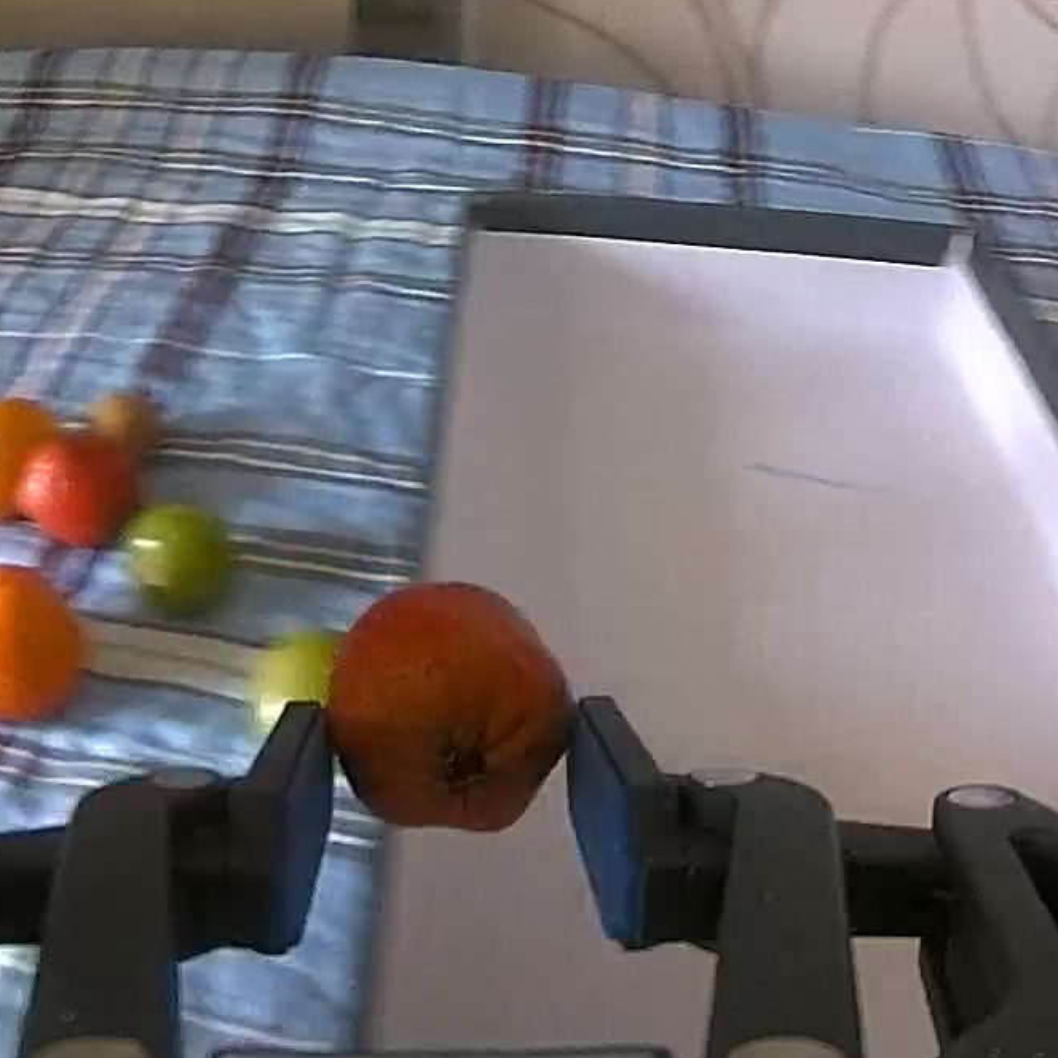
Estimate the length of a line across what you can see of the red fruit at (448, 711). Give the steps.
True span ≈ 3.0 cm
Opposite edges: (442, 825), (456, 583)
Apparent span = √((456 − 442)² + (825 − 583)²) = 242 px
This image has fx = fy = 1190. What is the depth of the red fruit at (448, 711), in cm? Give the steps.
Depth = focal length × true span / apparent span = 1190 × 3.0 / 242 = 14.8 cm
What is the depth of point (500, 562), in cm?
29.8
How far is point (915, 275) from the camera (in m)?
0.380
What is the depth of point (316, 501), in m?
0.323
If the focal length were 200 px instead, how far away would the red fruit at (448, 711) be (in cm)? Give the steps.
Depth = focal length × true span / apparent span = 200 × 3.0 / 242 = 2.5 cm
